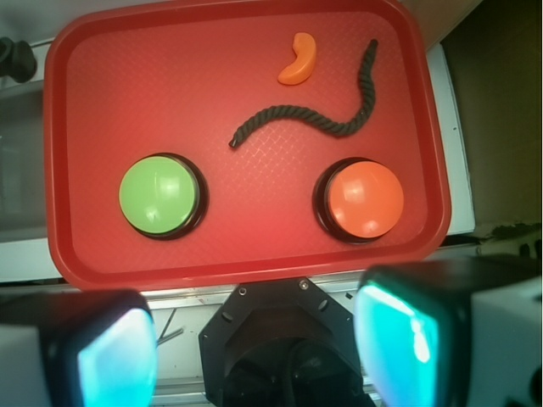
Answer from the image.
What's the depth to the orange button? 26.2 cm
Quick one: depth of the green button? 26.8 cm
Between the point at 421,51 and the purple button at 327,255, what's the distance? Can't see any purple button
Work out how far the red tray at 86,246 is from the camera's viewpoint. 30.0 cm
